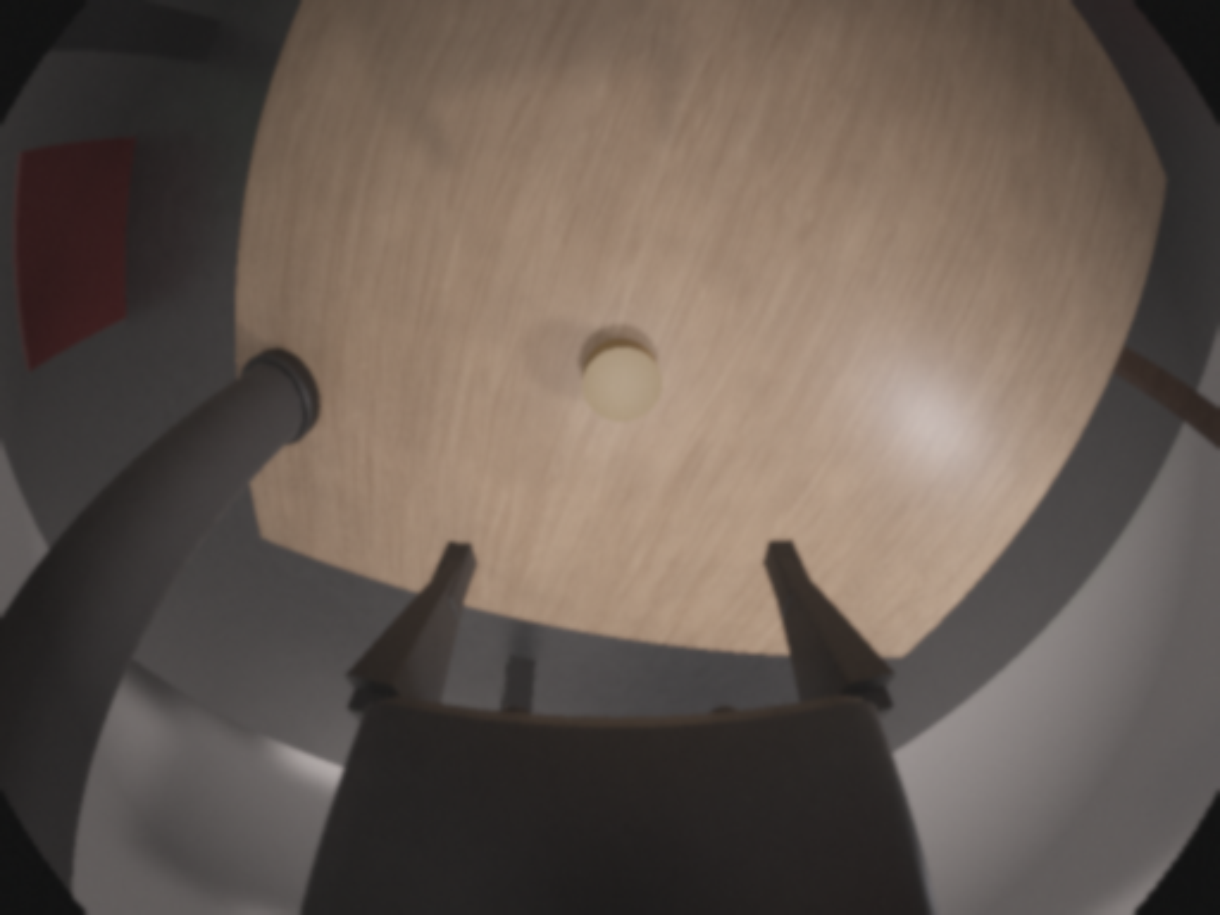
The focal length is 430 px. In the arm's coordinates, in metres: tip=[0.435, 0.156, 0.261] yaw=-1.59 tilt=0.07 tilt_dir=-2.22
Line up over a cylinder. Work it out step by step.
Cylinder: pixel (620, 380)
Where the gripper would land: (602, 340)
Gap right in the image ~ 0.012 m
Gap up in the image ~ -0.022 m
Image right, in the arm's axes = (cos(yaw), sin(yaw)) = (cos(-1.59), sin(-1.59)) = (-0.019, -1.000)
Image up, in the arm's axes = (-sin(yaw), cos(yaw)) = (1.000, -0.019)
Move = gap right * image right + gap up * image up = 0.012 * (-0.019, -1.000) + (-0.022) * (1.000, -0.019) = (-0.022, -0.012) m
Goal = tip + move = (0.435, 0.156) + (-0.022, -0.012) = (0.413, 0.144) m
Length of the move = sqrt((-0.022)**2 + (-0.012)**2) = 0.025 m
Lined up before the move (within 0.02 m)? 0.025 >= 0.02, so no
